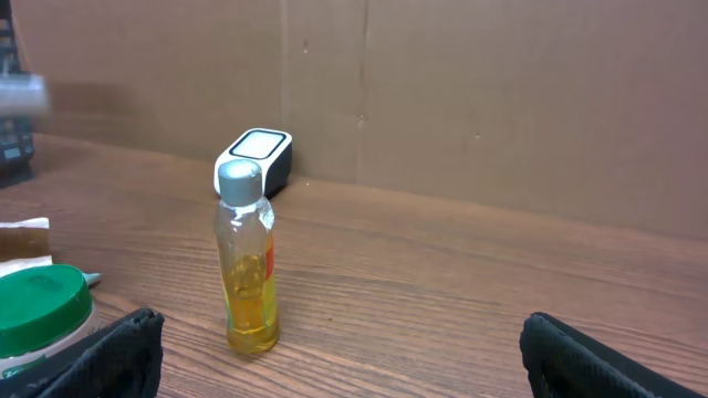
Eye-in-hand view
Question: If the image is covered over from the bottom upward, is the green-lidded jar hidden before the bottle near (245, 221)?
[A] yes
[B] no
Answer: [A] yes

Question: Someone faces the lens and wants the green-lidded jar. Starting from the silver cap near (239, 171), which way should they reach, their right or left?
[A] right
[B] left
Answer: [A] right

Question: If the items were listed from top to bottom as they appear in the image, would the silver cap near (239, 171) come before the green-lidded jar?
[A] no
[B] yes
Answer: [B] yes

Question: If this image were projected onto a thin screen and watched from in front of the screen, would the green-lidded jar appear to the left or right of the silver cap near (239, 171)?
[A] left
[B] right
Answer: [A] left

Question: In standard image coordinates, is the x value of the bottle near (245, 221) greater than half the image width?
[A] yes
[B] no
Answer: [B] no

